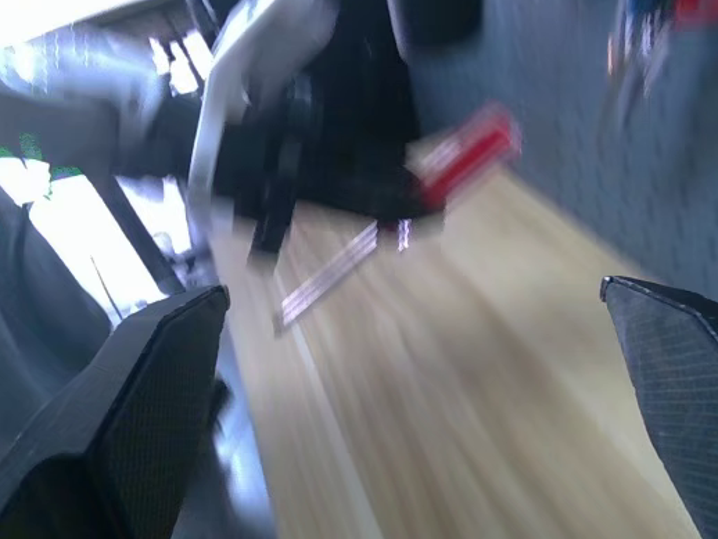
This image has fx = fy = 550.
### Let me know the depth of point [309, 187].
It's 24.8 cm away.

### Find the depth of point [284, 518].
28.6 cm or so.

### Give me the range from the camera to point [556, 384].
Approximately 30.2 cm.

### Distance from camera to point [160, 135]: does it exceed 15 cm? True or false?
true

